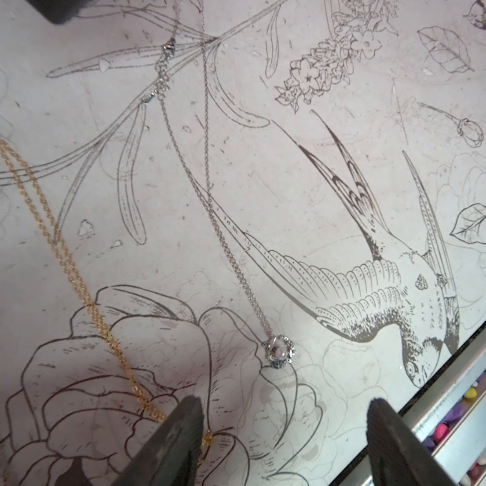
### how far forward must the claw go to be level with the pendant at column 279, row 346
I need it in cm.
Around 4.7 centimetres forward.

